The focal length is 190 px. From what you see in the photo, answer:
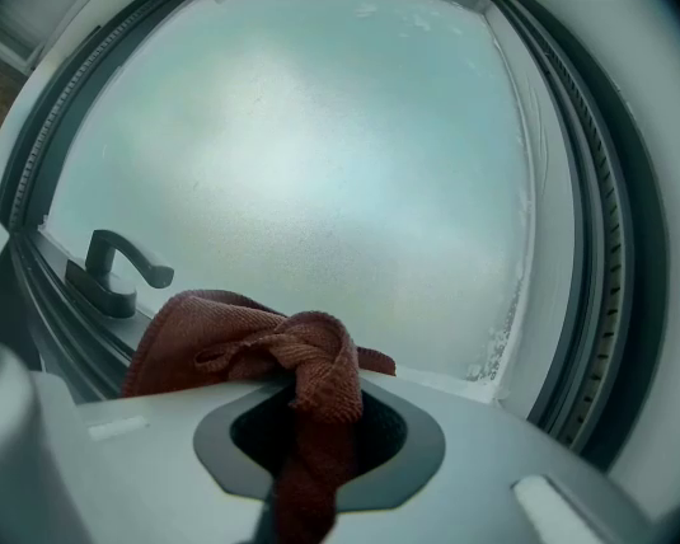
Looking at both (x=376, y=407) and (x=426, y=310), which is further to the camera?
(x=426, y=310)

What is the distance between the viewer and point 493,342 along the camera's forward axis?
0.14 m

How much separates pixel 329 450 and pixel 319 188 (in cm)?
15.6

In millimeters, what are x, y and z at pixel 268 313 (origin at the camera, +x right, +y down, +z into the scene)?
(-38, 22, 98)

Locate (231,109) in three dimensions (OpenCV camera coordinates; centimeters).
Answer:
(-10.0, -15.6, 13.5)

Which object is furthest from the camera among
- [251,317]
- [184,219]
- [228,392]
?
[184,219]

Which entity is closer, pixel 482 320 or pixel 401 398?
pixel 401 398

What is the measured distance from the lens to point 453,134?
14.4cm

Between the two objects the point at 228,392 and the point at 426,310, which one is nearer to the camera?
the point at 228,392

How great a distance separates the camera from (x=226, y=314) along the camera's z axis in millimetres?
85

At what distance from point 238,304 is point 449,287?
14.6 cm

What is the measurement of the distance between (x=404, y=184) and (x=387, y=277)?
7.3 centimetres

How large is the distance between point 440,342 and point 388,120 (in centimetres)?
18.9

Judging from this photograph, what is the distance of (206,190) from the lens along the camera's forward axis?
0.13 metres

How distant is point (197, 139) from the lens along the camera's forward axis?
0.13 metres

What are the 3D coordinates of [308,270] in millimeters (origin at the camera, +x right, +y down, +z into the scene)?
(-22, -1, 133)

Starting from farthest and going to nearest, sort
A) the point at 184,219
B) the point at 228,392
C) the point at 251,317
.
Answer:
the point at 184,219, the point at 251,317, the point at 228,392

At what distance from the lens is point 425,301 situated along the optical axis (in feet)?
0.45

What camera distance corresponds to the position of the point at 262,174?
134mm

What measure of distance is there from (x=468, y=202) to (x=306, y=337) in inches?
6.36

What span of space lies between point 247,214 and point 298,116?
0.10 m

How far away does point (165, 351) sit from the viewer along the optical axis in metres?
0.07

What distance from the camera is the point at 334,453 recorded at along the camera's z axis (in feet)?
0.21
